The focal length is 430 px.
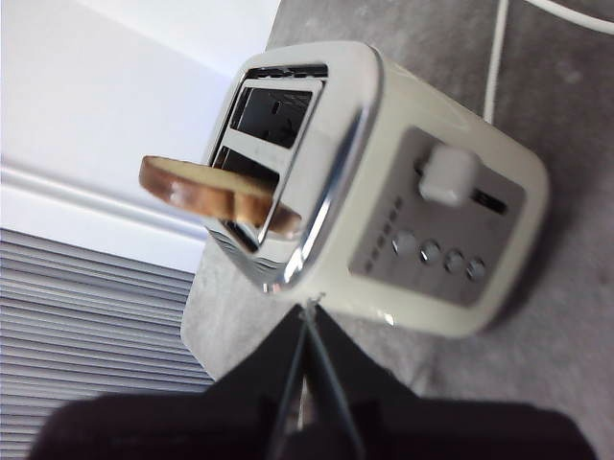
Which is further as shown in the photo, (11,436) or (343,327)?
(11,436)

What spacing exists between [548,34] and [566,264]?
0.194 metres

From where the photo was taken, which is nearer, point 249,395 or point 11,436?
point 249,395

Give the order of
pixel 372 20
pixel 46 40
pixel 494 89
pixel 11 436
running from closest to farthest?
pixel 494 89
pixel 372 20
pixel 46 40
pixel 11 436

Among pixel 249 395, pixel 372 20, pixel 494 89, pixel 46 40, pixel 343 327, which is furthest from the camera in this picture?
pixel 46 40

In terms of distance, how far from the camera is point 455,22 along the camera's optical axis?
45.4 centimetres

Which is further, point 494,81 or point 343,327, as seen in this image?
point 343,327

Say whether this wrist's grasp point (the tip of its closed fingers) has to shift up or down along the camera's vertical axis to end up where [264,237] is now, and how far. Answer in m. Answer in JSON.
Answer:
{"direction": "up", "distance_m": 0.021}

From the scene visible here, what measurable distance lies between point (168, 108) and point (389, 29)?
3.140ft

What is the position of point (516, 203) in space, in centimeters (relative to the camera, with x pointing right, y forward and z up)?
(12.8, 27.5, 1.6)

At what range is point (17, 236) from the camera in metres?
1.211

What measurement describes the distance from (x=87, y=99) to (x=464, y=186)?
1293mm

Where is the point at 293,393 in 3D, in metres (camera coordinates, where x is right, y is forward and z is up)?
(-0.005, 0.096, -0.037)

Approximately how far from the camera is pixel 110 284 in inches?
53.24

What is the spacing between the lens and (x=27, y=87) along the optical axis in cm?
115.8

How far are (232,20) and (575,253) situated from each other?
1.288 metres

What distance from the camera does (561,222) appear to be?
30.1 cm

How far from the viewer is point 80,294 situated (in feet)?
4.309

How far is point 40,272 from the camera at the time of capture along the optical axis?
1253 mm

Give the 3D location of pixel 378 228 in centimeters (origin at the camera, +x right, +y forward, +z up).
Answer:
(3.5, 23.5, 0.0)

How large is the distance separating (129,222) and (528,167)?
1.294 m

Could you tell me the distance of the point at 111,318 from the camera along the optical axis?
1.371 metres

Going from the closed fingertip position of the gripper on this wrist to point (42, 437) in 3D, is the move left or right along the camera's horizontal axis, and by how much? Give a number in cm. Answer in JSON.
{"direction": "left", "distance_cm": 3.3}

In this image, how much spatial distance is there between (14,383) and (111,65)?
0.971 meters

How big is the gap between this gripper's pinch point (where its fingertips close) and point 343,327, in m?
0.343

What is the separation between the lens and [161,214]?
139.7cm

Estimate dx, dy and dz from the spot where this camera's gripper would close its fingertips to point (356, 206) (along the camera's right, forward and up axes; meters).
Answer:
(0.022, 0.091, 0.038)
